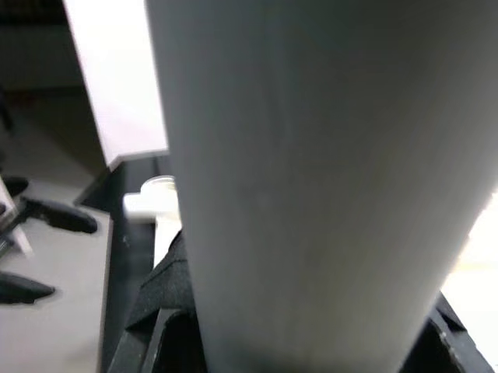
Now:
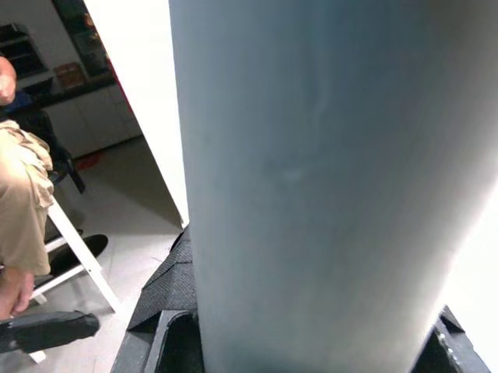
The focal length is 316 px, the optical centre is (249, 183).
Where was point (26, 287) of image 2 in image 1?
out of view
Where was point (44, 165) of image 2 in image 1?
out of view
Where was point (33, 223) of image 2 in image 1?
out of view
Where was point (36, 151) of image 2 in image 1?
out of view
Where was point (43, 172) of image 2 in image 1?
out of view
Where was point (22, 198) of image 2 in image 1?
out of view
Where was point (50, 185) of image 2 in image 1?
out of view
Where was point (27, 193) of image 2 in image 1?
out of view
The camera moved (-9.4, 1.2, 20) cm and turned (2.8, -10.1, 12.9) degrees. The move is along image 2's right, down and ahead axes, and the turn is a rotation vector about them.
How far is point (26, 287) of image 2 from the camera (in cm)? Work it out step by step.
Match in image 1: out of view, so can't triangulate
Depth ≈ 114.9 cm
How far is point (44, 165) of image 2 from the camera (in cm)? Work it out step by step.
Match in image 1: out of view, so can't triangulate
Depth ≈ 114.8 cm
